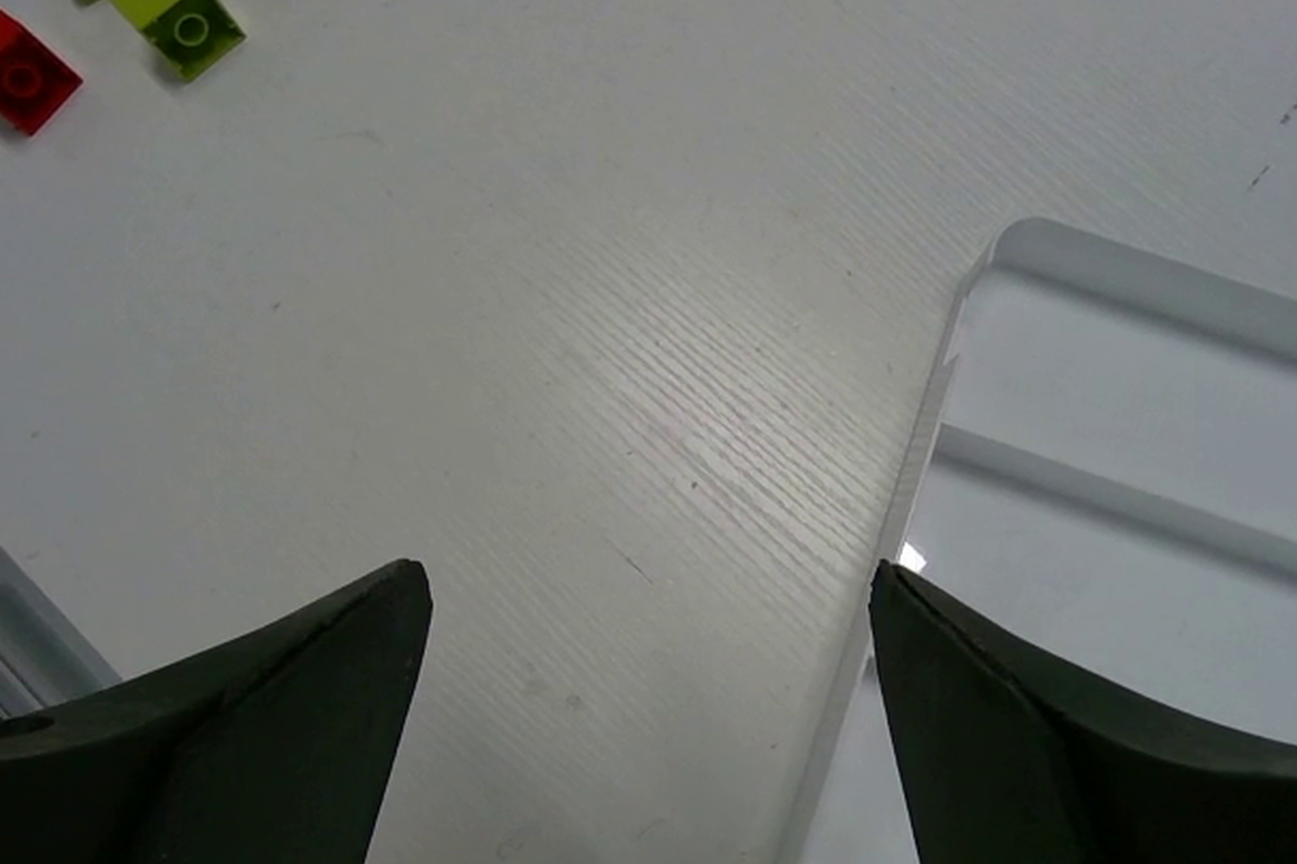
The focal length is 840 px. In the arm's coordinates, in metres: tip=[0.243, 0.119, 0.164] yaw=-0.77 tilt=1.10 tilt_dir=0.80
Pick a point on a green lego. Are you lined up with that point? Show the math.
Green lego: pixel (167, 3)
Where the gripper would land if lowered vertically: (667, 627)
Error right in the image ≈ -0.190 m
Error up in the image ≈ 0.227 m
Image right, in the arm's axes = (cos(yaw), sin(yaw)) = (cos(-0.77), sin(-0.77)) = (0.718, -0.696)
Image up, in the arm's axes = (-sin(yaw), cos(yaw)) = (0.696, 0.718)
Move = error right × image right + error up × image up = -0.190 × (0.718, -0.696) + 0.227 × (0.696, 0.718) = (0.022, 0.295) m
New position = tip + move = (0.243, 0.119) + (0.022, 0.295) = (0.265, 0.414) m
Length of the move = √(0.022² + 0.295²) = 0.296 m
Lined up (within 0.02 m)? 0.296 ≥ 0.02, so no
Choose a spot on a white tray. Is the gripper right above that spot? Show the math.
White tray: pixel (1135, 472)
Where the gripper would land if lowered vertically: (667, 627)
Error right in the image ≈ 0.170 m
Error up in the image ≈ 0.056 m
Image right, in the arm's axes = (cos(yaw), sin(yaw)) = (cos(-0.77), sin(-0.77)) = (0.718, -0.696)
Image up, in the arm's axes = (-sin(yaw), cos(yaw)) = (0.696, 0.718)
Move = error right × image right + error up × image up = 0.170 × (0.718, -0.696) + 0.056 × (0.696, 0.718) = (0.161, -0.078) m
New position = tip + move = (0.243, 0.119) + (0.161, -0.078) = (0.404, 0.041) m
Length of the move = √(0.161² + (-0.078)²) = 0.179 m
Lined up (within 0.02 m)? 0.179 ≥ 0.02, so no
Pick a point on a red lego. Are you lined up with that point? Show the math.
Red lego: pixel (39, 82)
Where the gripper would land if lowered vertically: (667, 627)
Error right in the image ≈ -0.249 m
Error up in the image ≈ 0.208 m
Image right, in the arm's axes = (cos(yaw), sin(yaw)) = (cos(-0.77), sin(-0.77)) = (0.718, -0.696)
Image up, in the arm's axes = (-sin(yaw), cos(yaw)) = (0.696, 0.718)
Move = error right × image right + error up × image up = -0.249 × (0.718, -0.696) + 0.208 × (0.696, 0.718) = (-0.034, 0.323) m
New position = tip + move = (0.243, 0.119) + (-0.034, 0.323) = (0.209, 0.442) m
Length of the move = √((-0.034)² + 0.323²) = 0.325 m
Lined up (within 0.02 m)? 0.325 ≥ 0.02, so no
